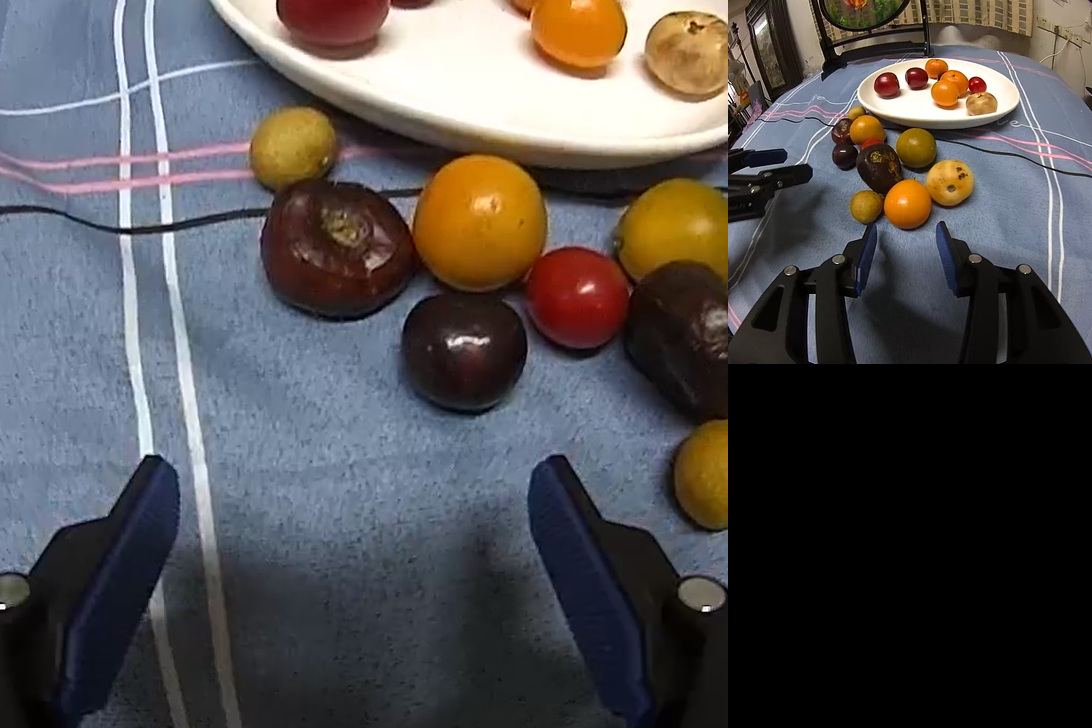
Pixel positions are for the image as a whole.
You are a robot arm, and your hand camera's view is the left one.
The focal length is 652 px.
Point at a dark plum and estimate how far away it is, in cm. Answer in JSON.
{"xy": [465, 353], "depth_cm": 15.1}
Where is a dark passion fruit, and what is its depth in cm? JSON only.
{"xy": [693, 340], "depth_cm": 13.6}
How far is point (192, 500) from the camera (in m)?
0.146
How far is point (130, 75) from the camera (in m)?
0.234
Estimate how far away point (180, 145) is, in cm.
21.4
